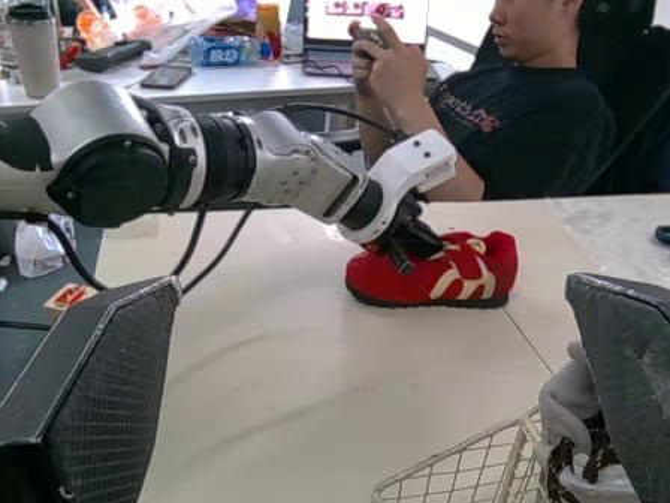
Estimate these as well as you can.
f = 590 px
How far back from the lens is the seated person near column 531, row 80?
Close to 98.3 cm.
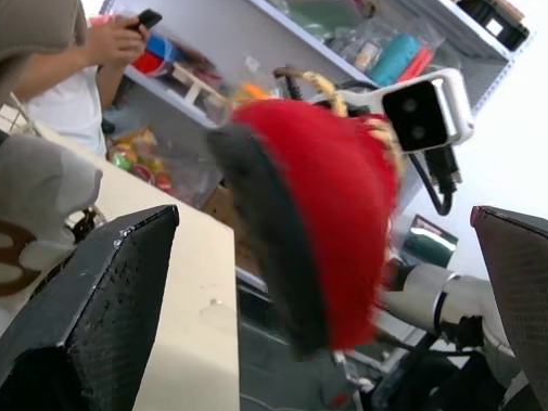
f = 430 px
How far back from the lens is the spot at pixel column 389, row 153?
Close to 13.2 cm.
